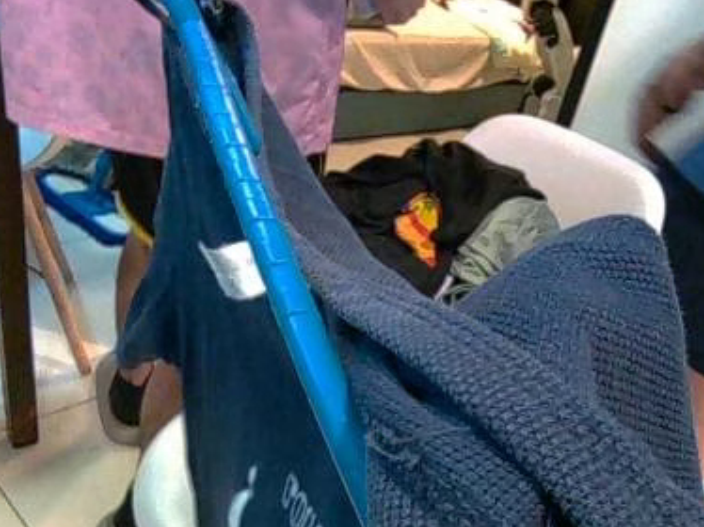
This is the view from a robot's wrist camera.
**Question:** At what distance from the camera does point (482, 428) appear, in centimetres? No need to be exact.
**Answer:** 7

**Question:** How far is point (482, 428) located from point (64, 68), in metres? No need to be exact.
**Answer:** 0.75

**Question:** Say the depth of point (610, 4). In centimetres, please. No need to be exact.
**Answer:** 119

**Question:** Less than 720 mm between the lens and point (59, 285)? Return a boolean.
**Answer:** false

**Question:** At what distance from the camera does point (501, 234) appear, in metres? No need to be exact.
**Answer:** 0.70

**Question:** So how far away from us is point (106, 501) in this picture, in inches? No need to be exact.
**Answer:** 45

